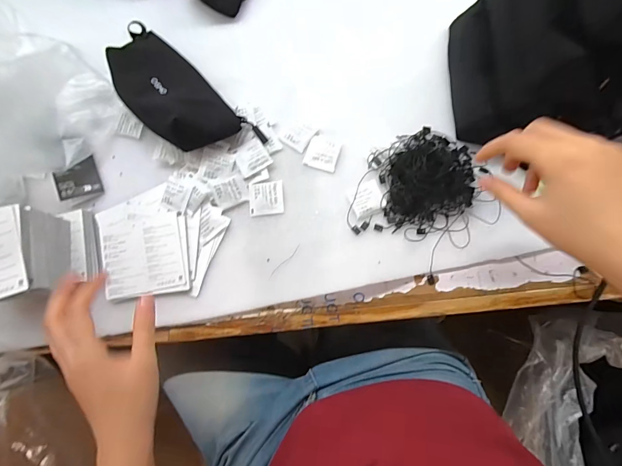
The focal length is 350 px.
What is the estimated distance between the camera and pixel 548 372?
51.1cm

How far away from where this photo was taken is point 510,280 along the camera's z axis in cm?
39.9

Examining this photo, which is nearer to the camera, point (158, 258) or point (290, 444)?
point (290, 444)

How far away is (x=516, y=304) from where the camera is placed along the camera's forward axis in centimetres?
39.5

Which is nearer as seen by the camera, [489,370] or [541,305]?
[541,305]

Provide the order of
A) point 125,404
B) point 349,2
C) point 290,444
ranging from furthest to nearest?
point 349,2, point 290,444, point 125,404

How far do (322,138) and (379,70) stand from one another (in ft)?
0.424

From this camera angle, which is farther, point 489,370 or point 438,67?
point 489,370

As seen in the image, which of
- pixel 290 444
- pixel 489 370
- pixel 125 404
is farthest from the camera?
pixel 489 370

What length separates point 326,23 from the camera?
1.634 ft

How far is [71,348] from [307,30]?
47.8cm

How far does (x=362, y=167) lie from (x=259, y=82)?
18.5 centimetres

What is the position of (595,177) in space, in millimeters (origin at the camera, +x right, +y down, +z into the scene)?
(191, -37, 234)

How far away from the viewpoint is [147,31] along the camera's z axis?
48.2 centimetres

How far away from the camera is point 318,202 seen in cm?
42.2

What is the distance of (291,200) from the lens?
0.430 meters

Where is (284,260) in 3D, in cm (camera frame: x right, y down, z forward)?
(-3.2, 3.3, 41.5)

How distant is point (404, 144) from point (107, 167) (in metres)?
0.398

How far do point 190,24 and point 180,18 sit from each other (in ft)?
0.065

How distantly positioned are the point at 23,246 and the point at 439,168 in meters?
0.462

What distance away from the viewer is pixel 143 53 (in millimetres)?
461

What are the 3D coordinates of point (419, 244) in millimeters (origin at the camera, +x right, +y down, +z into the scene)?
(127, 13, 407)

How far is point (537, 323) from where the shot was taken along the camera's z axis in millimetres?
540
